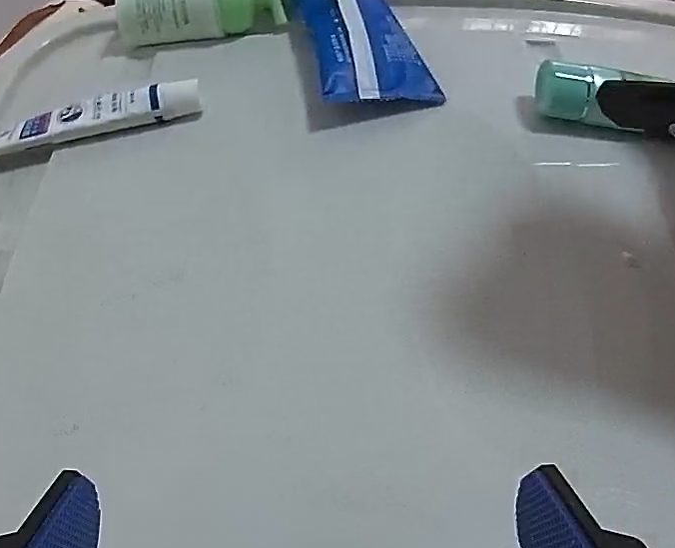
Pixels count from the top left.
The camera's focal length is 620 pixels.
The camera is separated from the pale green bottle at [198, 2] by 298mm.
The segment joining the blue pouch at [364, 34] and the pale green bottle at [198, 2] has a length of 93mm.
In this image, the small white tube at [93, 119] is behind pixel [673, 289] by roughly 52mm.
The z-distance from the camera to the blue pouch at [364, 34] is 279mm.
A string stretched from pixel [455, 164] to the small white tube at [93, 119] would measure 168mm.
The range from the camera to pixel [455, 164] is 261mm.
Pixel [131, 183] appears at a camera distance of 258mm.
